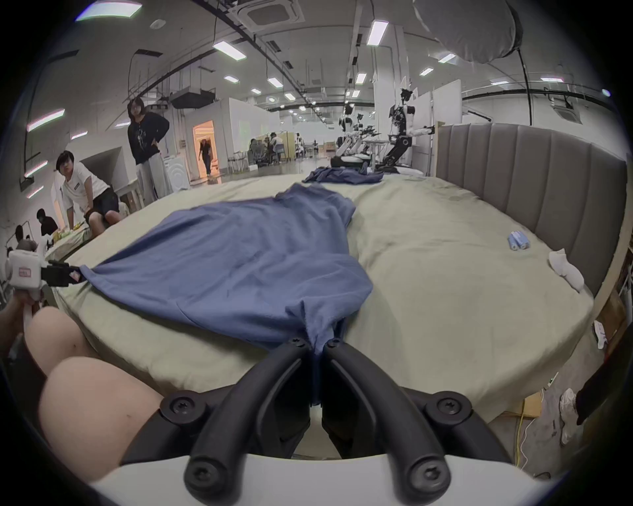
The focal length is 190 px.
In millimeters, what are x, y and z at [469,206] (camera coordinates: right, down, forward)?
(526, -162, 493)

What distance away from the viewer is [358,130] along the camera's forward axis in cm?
350.9

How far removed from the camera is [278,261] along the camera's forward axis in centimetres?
25.6

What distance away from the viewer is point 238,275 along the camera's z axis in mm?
234

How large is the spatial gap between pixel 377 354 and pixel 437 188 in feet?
2.67

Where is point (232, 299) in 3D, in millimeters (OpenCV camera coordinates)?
(-94, 52, 193)

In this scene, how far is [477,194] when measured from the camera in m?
0.61

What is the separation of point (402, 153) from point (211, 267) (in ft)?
9.19

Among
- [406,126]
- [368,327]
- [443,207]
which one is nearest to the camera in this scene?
[368,327]

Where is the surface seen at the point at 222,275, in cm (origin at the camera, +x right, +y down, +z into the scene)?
(-13.1, 3.1, 23.9)

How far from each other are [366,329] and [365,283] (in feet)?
0.16

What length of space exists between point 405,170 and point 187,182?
3517 mm

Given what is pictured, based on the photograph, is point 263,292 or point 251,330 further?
point 263,292

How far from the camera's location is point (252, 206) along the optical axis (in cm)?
49.5

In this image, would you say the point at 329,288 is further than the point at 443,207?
No

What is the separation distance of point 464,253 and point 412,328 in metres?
0.21

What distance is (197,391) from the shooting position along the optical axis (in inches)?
4.41

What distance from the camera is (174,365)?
0.13 meters

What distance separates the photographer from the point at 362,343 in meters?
0.16

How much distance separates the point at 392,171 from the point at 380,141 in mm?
1690

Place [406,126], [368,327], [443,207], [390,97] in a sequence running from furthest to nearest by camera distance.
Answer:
[390,97] > [406,126] > [443,207] > [368,327]

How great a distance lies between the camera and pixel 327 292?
17.5 centimetres

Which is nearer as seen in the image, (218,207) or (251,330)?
(251,330)
